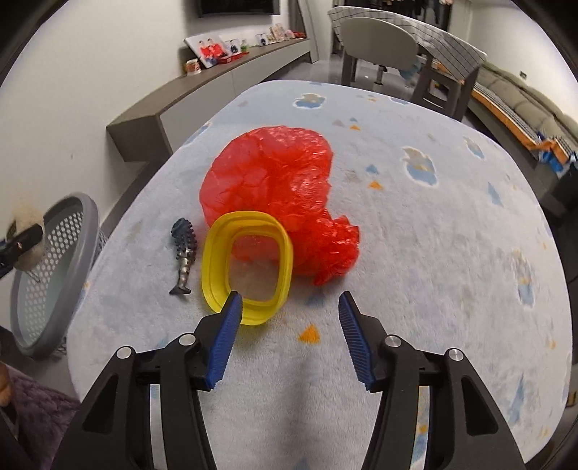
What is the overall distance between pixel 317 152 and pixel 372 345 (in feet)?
0.44

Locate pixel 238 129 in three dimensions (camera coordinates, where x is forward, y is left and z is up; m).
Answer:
(0.296, 0.077, 0.177)

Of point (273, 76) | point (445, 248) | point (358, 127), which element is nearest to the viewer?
point (445, 248)

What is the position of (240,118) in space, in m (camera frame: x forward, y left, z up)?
(0.317, 0.083, 0.212)

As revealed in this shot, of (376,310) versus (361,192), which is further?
(361,192)

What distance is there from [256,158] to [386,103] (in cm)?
40.7

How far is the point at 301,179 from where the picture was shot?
146mm

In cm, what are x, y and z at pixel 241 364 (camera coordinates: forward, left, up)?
(13.8, 3.4, -8.2)

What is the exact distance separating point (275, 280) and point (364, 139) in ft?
0.79

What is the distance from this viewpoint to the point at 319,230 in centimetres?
13.9

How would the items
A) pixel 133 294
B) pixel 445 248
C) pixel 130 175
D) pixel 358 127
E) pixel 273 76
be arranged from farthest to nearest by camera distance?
pixel 273 76 → pixel 130 175 → pixel 358 127 → pixel 445 248 → pixel 133 294

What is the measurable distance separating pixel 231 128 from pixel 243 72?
0.98m

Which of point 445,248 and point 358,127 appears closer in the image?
point 445,248

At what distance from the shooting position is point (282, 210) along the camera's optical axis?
0.14 m

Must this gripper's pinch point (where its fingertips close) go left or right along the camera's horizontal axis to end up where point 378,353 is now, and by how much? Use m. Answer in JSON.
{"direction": "right", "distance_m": 0.032}

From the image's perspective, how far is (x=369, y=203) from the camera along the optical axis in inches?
8.43

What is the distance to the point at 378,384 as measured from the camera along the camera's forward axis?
0.204 feet

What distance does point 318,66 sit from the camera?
2.14 meters

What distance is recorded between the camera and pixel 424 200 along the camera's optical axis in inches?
8.61

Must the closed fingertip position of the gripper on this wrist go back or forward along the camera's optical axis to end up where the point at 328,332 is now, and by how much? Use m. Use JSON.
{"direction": "forward", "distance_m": 0.021}

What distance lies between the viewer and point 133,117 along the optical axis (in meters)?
0.54

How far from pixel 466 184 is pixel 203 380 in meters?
0.36

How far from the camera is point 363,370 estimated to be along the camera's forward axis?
0.07 m

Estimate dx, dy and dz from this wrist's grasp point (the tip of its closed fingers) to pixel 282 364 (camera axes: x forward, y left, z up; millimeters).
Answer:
(9, 7, -44)

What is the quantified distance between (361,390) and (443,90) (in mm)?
3534

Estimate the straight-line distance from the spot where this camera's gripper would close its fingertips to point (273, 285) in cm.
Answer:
4.3

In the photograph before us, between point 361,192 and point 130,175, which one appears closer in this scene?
point 361,192
